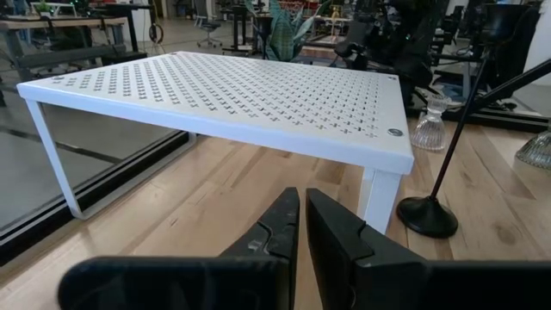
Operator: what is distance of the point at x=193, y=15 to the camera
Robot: 440.7 cm
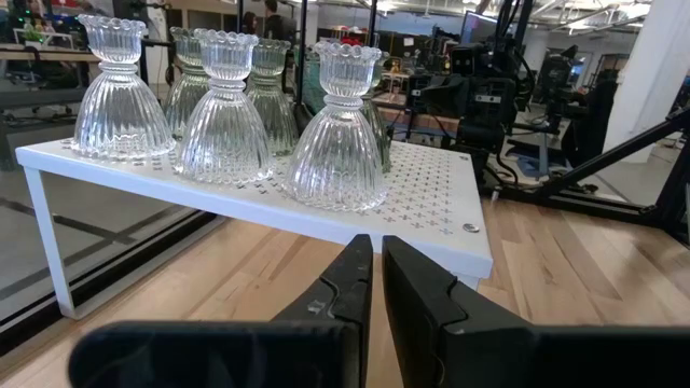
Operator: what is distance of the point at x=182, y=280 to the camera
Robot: 36.0 cm
